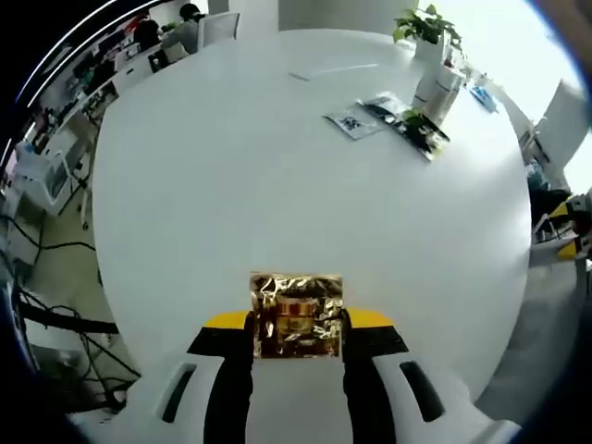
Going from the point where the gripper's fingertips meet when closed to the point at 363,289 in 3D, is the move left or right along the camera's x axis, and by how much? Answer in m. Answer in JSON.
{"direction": "right", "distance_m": 0.058}

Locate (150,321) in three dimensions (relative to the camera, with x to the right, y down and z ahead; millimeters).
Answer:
(-145, 97, 131)

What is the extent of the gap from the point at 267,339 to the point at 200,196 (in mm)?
157

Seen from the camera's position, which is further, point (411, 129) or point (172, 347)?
point (411, 129)

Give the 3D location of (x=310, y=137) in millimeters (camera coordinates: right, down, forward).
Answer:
(13, -106, 230)

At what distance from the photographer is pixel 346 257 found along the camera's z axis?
0.168 meters

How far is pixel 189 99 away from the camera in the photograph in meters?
0.283

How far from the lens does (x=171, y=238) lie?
16.9 cm

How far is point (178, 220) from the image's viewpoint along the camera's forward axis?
17.7 cm

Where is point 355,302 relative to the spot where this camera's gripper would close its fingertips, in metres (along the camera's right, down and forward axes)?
(0.050, 0.017, 0.028)

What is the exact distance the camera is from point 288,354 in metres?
0.102

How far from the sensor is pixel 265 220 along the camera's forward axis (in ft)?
0.592

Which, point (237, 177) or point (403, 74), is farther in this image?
point (403, 74)

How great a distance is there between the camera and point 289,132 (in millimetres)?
233

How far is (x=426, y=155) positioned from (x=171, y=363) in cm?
39.7

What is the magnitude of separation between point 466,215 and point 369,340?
9.29 inches

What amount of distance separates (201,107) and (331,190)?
26.8cm

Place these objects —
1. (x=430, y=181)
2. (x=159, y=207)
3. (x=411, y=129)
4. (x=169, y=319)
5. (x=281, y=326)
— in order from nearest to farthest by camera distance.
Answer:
(x=281, y=326)
(x=169, y=319)
(x=159, y=207)
(x=430, y=181)
(x=411, y=129)

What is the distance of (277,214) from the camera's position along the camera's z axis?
18.4cm

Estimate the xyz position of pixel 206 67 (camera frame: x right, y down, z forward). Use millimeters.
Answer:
(-256, -426, 368)

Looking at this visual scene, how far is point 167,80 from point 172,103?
21.1 centimetres

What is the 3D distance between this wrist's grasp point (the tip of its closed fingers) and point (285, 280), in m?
0.018

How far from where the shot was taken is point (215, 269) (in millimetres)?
159

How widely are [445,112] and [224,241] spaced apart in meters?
0.430

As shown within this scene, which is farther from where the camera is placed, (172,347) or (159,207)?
(159,207)

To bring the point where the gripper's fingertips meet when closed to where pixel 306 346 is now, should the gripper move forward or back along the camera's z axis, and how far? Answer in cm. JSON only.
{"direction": "back", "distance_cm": 2.1}

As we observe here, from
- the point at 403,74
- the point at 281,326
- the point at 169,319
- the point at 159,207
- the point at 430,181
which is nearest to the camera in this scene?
the point at 281,326
